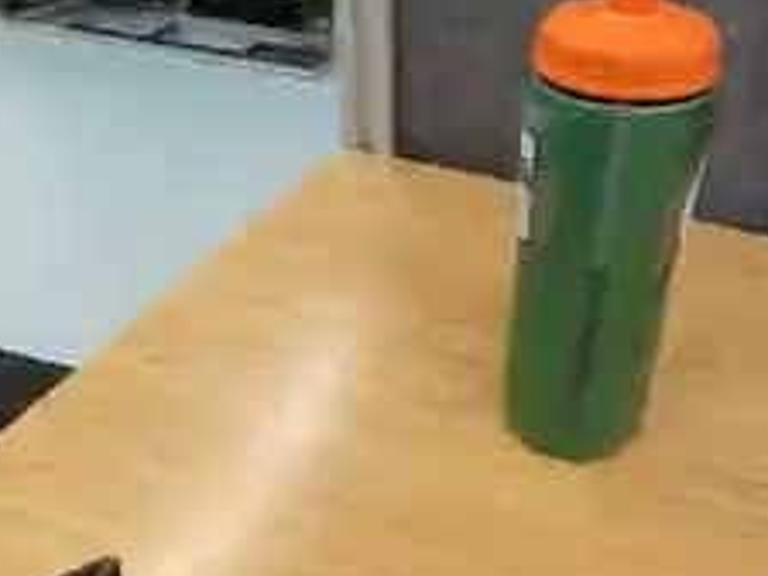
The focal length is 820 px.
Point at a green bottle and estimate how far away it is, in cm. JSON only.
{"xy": [622, 101], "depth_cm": 29.8}
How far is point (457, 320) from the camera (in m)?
0.512
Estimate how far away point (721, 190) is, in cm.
61.6
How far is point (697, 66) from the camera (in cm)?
29.7
